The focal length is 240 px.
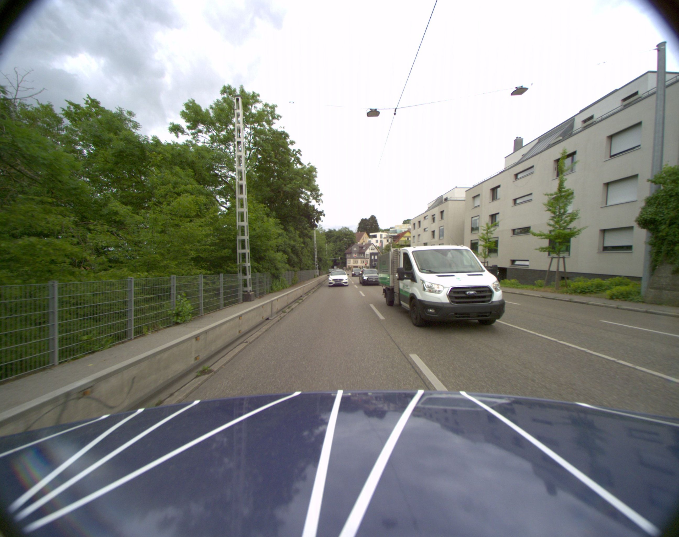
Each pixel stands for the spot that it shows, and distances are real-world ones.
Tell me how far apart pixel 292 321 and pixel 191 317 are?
3.21 m

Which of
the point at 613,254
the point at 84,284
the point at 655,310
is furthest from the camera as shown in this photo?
the point at 613,254

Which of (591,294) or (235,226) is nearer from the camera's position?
(235,226)

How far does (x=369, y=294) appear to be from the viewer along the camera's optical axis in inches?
566

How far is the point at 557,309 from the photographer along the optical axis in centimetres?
925

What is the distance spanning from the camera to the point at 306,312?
30.7 feet

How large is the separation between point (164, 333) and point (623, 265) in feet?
72.5

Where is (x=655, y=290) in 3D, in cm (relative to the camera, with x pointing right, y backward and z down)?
(1184, -898, 74)

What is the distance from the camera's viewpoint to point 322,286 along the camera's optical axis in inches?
885

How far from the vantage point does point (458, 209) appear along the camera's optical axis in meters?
35.8

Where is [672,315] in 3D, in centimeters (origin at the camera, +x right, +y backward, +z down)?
(1072, -769, 143)

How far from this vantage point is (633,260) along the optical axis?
1321 centimetres

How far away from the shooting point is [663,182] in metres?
8.69

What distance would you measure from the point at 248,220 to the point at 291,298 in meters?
4.28

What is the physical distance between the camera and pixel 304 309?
10145mm

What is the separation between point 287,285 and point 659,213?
62.5ft

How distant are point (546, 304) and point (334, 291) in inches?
466

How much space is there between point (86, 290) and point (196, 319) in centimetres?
345

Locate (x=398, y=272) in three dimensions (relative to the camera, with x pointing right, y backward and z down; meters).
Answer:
(1.88, -7.78, 0.04)

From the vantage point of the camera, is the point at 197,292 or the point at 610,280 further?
the point at 610,280

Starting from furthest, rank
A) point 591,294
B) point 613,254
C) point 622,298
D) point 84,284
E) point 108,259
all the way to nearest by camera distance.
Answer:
point 613,254 → point 591,294 → point 622,298 → point 108,259 → point 84,284

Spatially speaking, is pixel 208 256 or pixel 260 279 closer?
pixel 208 256

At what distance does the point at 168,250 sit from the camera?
321 inches
